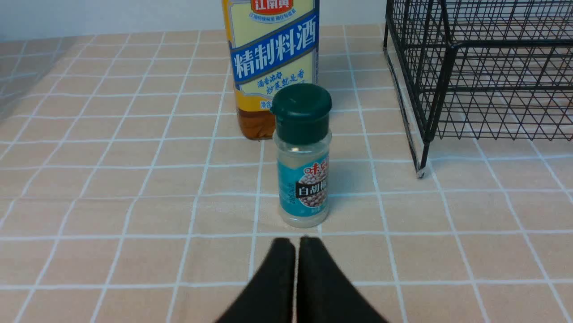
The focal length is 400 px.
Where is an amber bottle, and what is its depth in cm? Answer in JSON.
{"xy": [272, 63], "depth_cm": 33.1}
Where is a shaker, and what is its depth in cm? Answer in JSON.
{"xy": [304, 156], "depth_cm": 25.3}
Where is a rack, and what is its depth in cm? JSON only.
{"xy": [474, 76], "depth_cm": 45.1}
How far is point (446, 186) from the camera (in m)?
0.329
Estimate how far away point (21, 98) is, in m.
0.459
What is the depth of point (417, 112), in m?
0.336
